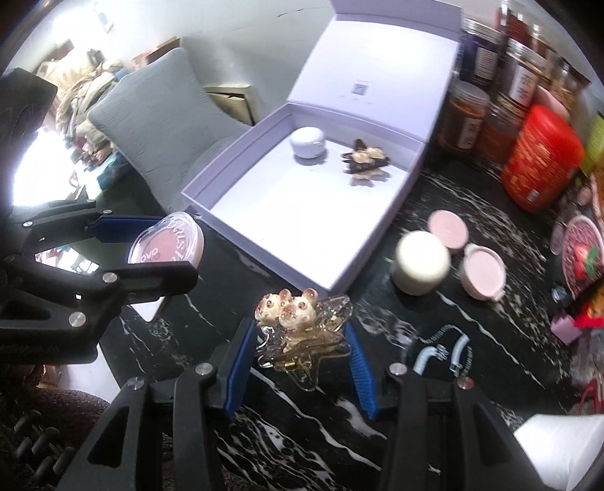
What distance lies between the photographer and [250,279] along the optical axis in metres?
0.263

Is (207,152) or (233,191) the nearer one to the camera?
(233,191)

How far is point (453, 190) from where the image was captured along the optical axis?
0.277 metres

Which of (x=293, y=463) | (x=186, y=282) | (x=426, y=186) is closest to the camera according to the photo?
(x=186, y=282)

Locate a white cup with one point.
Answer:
(562,445)

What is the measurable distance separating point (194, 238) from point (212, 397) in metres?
0.087

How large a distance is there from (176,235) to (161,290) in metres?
0.039

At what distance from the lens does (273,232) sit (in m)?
0.283

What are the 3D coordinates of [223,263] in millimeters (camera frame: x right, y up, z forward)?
(-96, -22, 279)

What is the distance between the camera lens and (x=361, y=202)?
0.283 metres

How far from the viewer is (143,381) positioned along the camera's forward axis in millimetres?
60

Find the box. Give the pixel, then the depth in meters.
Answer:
[314,214], 0.286 meters

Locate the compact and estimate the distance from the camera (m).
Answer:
(167, 240), 0.126 m

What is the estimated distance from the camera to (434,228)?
23.2 cm

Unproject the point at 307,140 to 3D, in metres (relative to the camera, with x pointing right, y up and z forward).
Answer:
(0.007, 0.145, 0.303)

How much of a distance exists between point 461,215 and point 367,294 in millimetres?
171

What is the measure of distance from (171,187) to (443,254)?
0.828m

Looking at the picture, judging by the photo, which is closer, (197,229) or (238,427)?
(197,229)

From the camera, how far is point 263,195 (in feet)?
1.029

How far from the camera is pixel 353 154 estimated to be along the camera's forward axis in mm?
277
